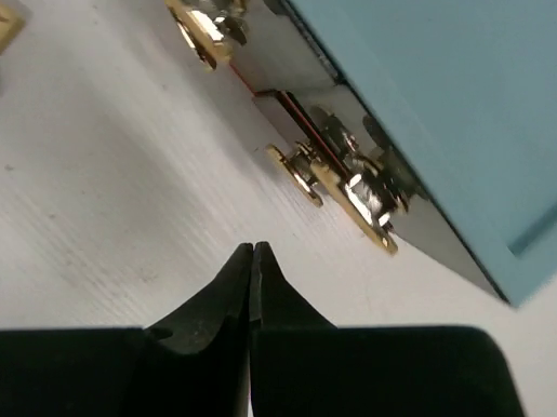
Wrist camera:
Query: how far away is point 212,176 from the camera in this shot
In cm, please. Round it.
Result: From the lens, point 212,176 is about 24 cm away.
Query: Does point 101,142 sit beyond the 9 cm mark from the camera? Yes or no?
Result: yes
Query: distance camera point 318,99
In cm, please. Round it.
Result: Measured from the camera, point 318,99 is 13 cm away.
